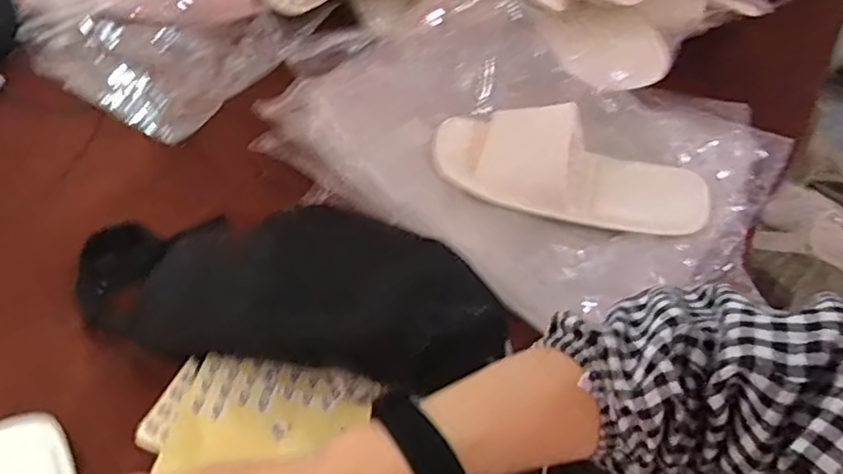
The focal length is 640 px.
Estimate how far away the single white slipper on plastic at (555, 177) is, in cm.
57.0
